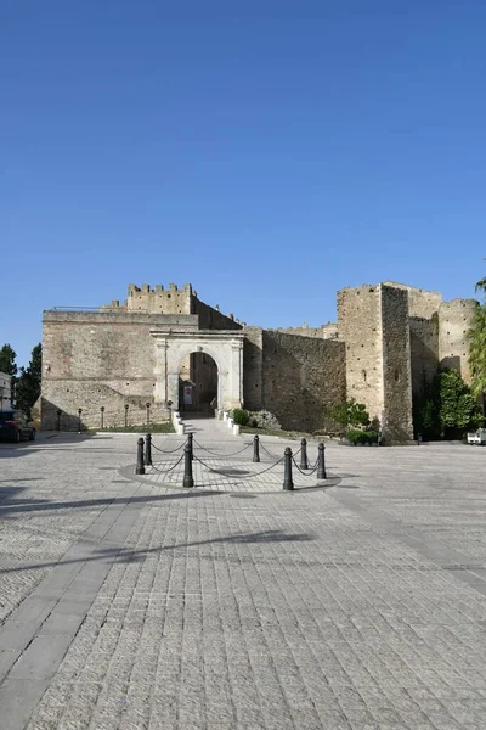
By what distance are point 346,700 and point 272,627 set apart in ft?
3.94

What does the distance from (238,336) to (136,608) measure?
35.6m

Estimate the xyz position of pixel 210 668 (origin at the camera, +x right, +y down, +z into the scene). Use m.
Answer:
(-0.21, 1.95, 3.94)

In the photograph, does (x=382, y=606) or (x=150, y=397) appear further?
(x=150, y=397)

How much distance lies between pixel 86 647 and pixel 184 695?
98 centimetres

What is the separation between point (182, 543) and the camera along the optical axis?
7.49 m

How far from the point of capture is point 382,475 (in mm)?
15977

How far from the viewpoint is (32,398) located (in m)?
69.8

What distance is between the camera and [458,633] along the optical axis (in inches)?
187

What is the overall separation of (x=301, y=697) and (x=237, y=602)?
1.74 m

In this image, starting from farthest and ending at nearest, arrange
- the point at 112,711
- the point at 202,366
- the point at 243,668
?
the point at 202,366
the point at 243,668
the point at 112,711

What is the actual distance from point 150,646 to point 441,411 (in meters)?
46.4

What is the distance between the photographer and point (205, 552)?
23.1 feet

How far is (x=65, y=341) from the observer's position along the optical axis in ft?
139

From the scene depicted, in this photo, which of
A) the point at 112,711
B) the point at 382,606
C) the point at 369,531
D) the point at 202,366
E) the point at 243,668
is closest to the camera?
the point at 112,711

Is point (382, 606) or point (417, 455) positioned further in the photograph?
point (417, 455)

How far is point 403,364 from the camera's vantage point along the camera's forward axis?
45.3 m

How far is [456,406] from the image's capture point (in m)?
47.5

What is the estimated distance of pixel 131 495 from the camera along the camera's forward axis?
432 inches

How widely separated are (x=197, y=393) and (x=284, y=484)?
3819cm

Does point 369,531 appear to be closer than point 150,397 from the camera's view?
Yes

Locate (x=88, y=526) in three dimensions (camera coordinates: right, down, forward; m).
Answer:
(-2.07, 2.15, 8.16)

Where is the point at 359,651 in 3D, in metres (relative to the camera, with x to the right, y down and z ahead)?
(0.82, 2.02, 4.32)
